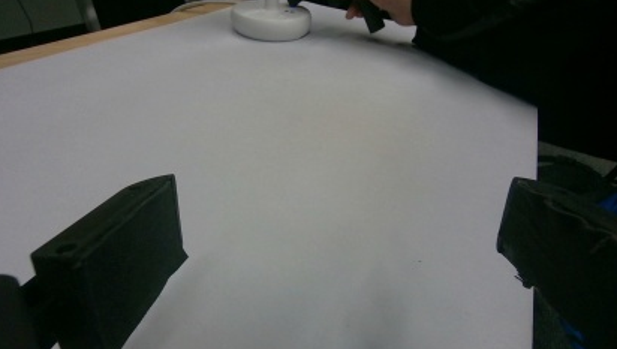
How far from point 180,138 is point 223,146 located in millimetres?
38

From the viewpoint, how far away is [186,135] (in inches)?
10.69

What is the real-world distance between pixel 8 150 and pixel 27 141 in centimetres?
1.4

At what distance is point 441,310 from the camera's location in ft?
0.552

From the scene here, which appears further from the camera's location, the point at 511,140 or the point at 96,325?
the point at 511,140

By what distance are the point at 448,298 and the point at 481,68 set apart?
330 mm

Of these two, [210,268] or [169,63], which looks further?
[169,63]

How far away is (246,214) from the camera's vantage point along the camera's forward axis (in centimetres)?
20.9

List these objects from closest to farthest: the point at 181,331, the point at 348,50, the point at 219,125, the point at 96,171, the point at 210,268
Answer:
the point at 181,331, the point at 210,268, the point at 96,171, the point at 219,125, the point at 348,50

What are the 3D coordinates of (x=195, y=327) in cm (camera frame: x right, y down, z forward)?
(-5.4, 7.2, 15.3)

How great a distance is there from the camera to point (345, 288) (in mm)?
174

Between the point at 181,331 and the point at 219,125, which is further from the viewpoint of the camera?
the point at 219,125

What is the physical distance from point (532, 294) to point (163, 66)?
0.397 metres

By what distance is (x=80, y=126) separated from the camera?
10.62 inches

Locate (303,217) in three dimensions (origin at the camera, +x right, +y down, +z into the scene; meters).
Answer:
(-0.003, 0.028, 0.211)

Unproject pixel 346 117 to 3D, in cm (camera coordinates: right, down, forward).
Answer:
(3.7, -5.5, 31.2)

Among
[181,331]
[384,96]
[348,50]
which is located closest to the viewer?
[181,331]

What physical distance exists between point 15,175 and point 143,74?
173 mm

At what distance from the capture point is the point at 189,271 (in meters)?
0.175

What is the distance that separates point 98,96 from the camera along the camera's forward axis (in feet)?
1.011

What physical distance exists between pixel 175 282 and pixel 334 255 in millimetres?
88

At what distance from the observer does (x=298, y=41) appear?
1.539ft

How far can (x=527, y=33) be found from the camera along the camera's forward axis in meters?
0.350
